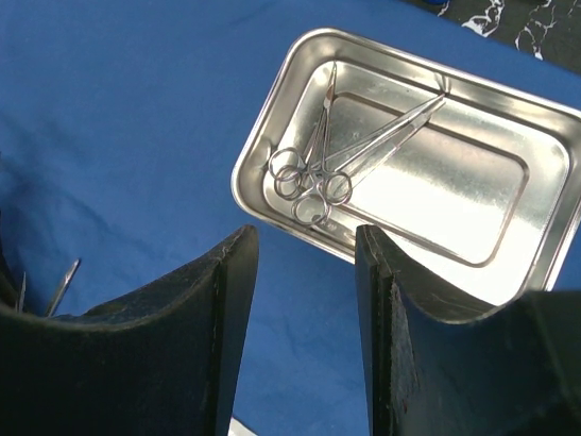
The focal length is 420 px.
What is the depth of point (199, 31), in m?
0.400
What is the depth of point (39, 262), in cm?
39.8
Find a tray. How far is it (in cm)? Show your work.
Location: (481, 197)
Opposite edges: (259, 116), (577, 224)
Size in the image = sqrt((577 - 259)^2 + (224 - 116)^2) = 336 px
Real size ≈ 23.8 cm
Distance = focal length * real size / size in the image = 420 * 23.8 / 336 = 29.8 cm
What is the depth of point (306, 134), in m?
0.362
